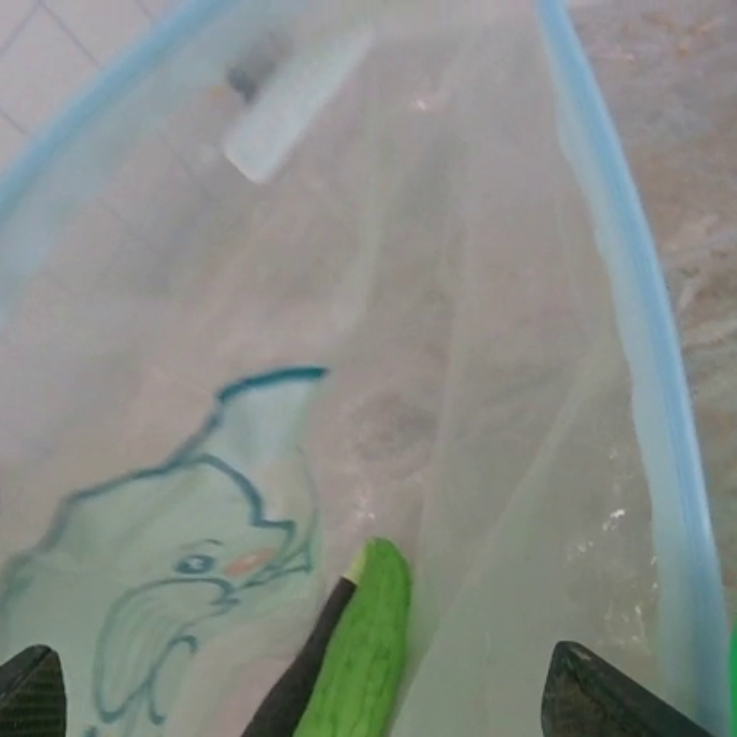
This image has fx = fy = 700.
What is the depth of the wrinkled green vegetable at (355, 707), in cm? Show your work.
Real size ≈ 3.9 cm
Opposite edges: (314, 692), (389, 719)
Apparent size = √((389 − 314)² + (719 − 692)²) = 80 px
Depth = focal length × real size / apparent size = 700 × 3.9 / 80 = 34.1 cm
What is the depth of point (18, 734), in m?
0.080
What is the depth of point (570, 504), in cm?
31.6
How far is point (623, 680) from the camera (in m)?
0.078
